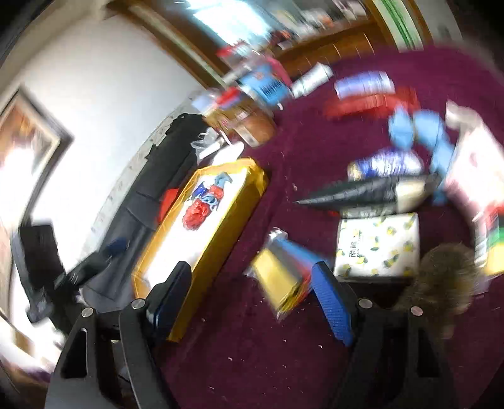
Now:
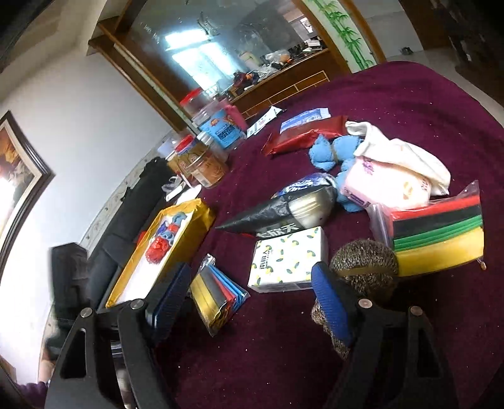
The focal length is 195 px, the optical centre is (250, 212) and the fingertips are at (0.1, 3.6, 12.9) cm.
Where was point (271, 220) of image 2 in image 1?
[371, 201]
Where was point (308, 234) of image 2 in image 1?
[406, 222]
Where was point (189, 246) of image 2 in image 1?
[241, 214]
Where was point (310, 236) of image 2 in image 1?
[408, 224]
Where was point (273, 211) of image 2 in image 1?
[377, 193]
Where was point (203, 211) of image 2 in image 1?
[257, 175]
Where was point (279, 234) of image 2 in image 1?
[370, 216]
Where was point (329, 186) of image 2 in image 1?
[435, 174]
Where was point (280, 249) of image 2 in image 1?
[374, 236]
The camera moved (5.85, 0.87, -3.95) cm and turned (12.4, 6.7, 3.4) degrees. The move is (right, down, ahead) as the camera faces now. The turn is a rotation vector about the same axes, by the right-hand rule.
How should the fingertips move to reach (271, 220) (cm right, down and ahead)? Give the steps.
In image 1: (371, 201)
Lens distortion: too large to triangulate
Estimated depth ≈ 17.7 cm
Right of the camera = (x - centre x) · depth / focal length = (271 - 250) · 17.7 / 195 = 1.9 cm
Down from the camera = (y - centre y) · depth / focal length = (220 - 212) · 17.7 / 195 = 0.7 cm
From the fingertips = (right, down, depth) - fingertips = (1.9, 0.7, 17.7) - (0.1, 3.6, 12.9) = (1.8, -2.9, 4.8) cm
Between the fingers? no
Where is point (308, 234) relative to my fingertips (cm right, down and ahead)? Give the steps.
In image 1: (406, 222)
Lens distortion: too large to triangulate
Estimated depth ≈ 16.7 cm
Right of the camera ≈ 5.1 cm
Down from the camera ≈ 2.0 cm
From the fingertips = (right, down, depth) - fingertips = (5.1, 2.0, 16.7) - (0.1, 3.6, 12.9) = (5.0, -1.6, 3.8) cm
Between the fingers? no
